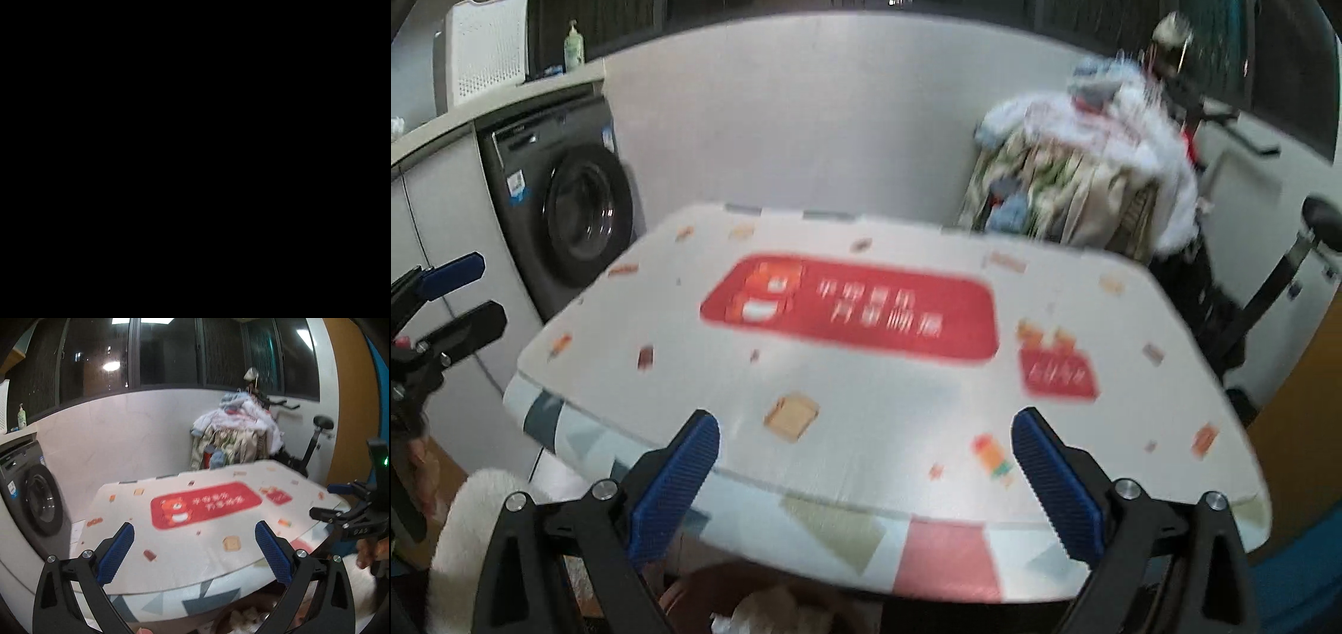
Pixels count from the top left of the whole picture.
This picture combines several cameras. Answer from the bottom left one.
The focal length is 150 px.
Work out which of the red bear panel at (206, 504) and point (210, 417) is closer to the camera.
The red bear panel at (206, 504).
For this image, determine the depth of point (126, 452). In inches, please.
Roughly 44.8 in.
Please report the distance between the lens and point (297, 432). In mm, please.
Roughly 1245 mm.
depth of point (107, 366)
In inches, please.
Roughly 34.4 in.
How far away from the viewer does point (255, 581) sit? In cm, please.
Roughly 24.6 cm.
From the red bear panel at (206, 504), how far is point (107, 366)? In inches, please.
Roughly 54.7 in.
